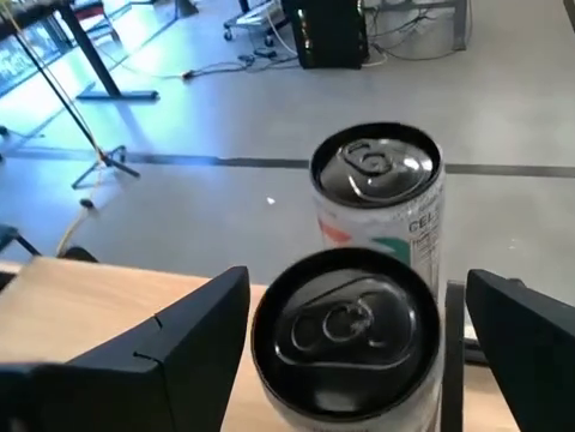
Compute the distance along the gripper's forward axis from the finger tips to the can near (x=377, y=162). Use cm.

approximately 5.9 cm

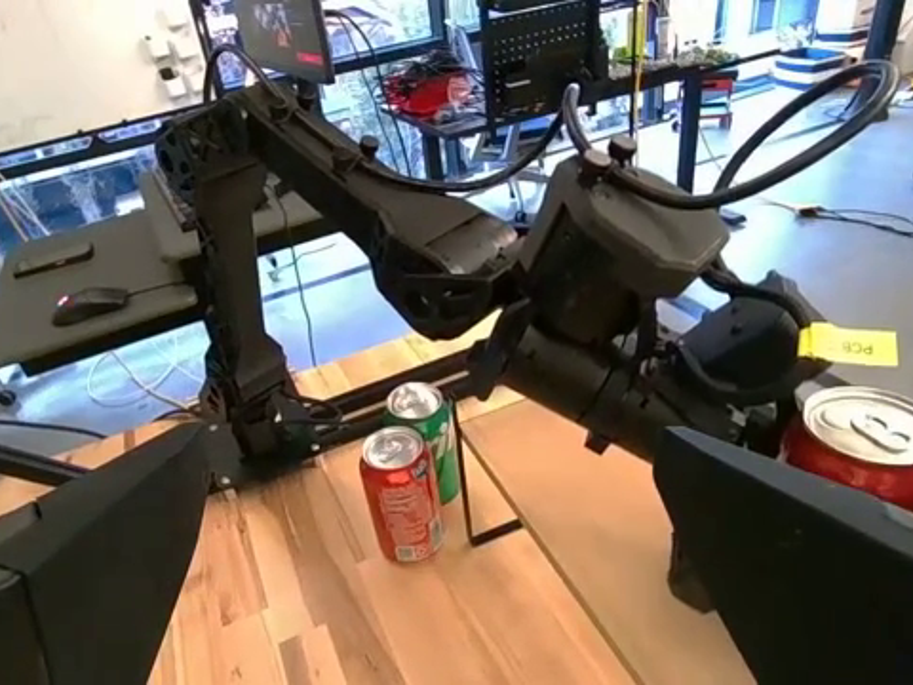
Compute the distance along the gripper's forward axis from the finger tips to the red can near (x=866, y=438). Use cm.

approximately 14.4 cm

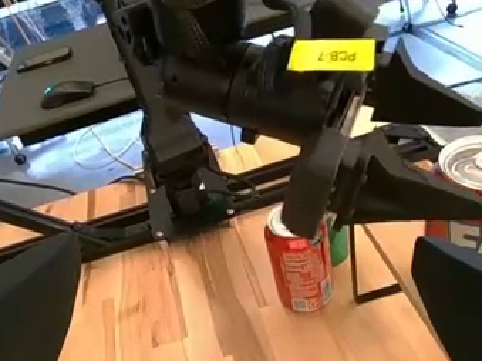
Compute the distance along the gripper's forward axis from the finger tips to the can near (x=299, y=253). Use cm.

approximately 31.1 cm

